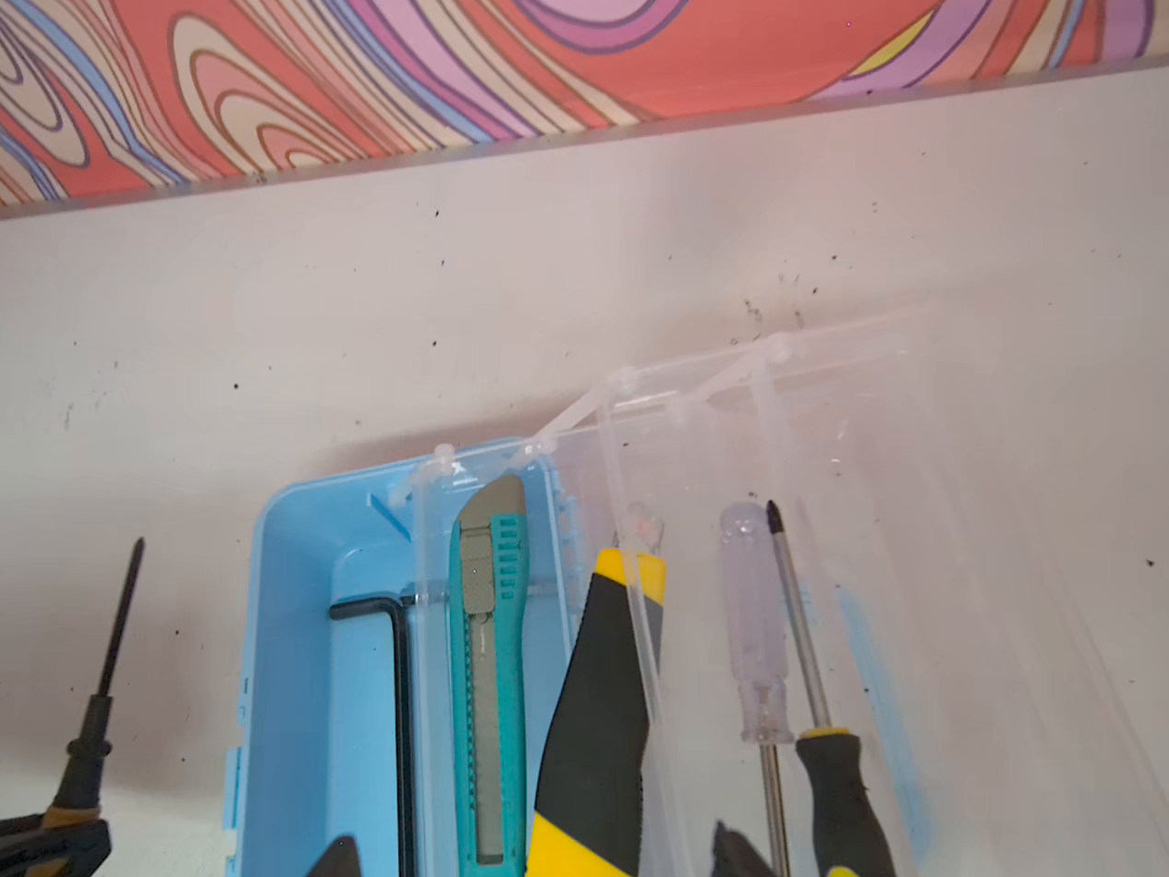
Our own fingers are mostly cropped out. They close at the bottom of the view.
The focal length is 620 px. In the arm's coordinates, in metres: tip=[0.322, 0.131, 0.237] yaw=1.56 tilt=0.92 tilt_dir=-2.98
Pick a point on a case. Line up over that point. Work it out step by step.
Case: pixel (299, 730)
Going straight down, the gripper lands at: (601, 841)
Offset right in the picture ≈ -0.153 m
Offset up in the picture ≈ 0.045 m
Picture right, in the arm's axes = (cos(yaw), sin(yaw)) = (cos(1.56), sin(1.56)) = (0.011, 1.000)
Picture up, in the arm's axes = (-sin(yaw), cos(yaw)) = (-1.000, 0.011)
Move = offset right × picture right + offset up × picture up = -0.153 × (0.011, 1.000) + 0.045 × (-1.000, 0.011) = (-0.047, -0.153) m
New position = tip + move = (0.322, 0.131) + (-0.047, -0.153) = (0.275, -0.022) m
Distance to move = √((-0.047)² + (-0.153)²) = 0.160 m
Lined up already (within 0.02 m)? 0.160 ≥ 0.02, so no
